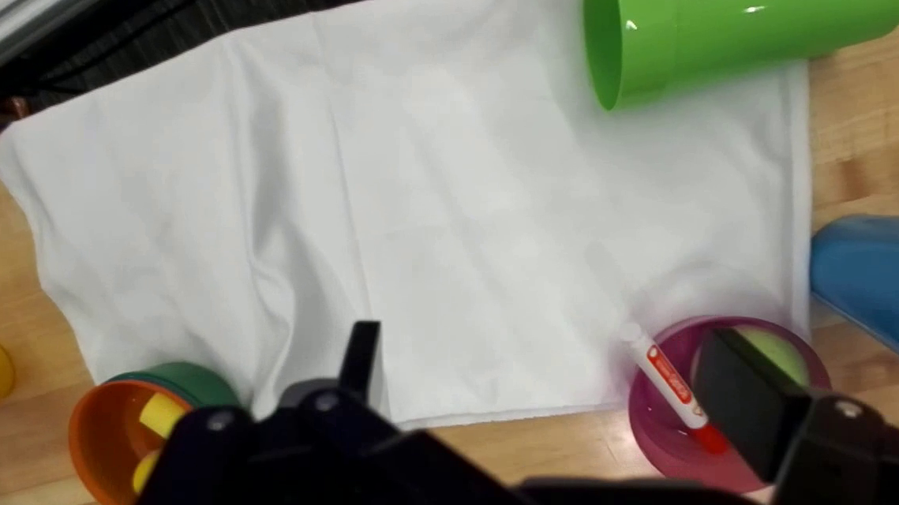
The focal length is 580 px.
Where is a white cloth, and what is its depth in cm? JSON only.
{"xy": [477, 221], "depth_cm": 41.0}
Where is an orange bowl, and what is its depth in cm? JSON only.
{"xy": [110, 442], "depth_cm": 45.4}
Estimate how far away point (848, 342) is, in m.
0.391
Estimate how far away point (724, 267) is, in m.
0.387
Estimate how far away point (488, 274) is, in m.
0.417
